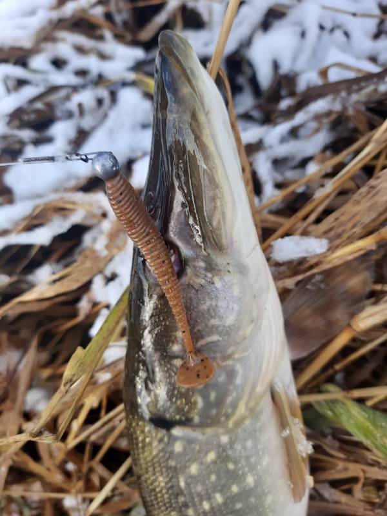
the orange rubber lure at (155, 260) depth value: 226 millimetres
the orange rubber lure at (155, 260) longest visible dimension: 82 millimetres
